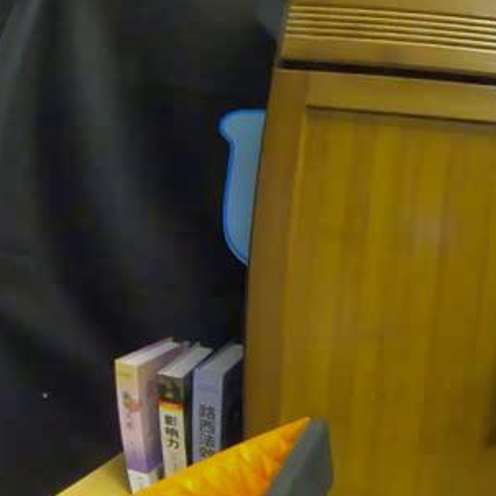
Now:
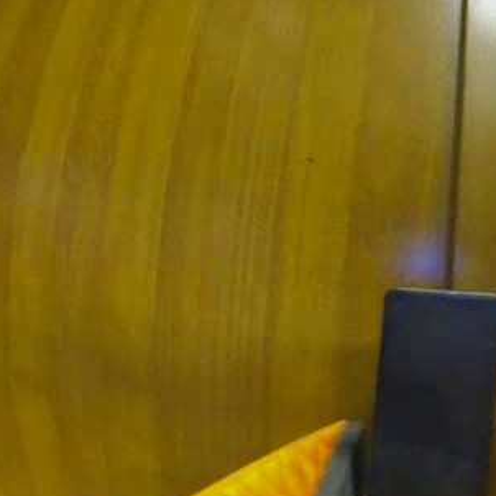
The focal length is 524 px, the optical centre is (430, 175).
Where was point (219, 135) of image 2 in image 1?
[458, 224]
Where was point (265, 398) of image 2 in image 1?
[473, 324]
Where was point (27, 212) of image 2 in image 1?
[366, 255]
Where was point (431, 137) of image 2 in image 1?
out of view
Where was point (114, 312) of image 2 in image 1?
[411, 294]
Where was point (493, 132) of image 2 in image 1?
out of view
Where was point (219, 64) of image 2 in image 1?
[456, 195]
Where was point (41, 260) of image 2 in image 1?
[375, 275]
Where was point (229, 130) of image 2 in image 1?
[462, 222]
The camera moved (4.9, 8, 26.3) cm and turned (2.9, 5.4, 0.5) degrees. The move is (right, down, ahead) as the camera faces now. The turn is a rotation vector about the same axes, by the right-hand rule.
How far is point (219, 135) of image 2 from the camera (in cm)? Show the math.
In image 1: (458, 224)
Lens distortion: too large to triangulate
Depth ≈ 15.5 cm
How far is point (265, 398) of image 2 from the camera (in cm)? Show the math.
In image 1: (473, 324)
Lens distortion: too large to triangulate
Depth ≈ 14.5 cm
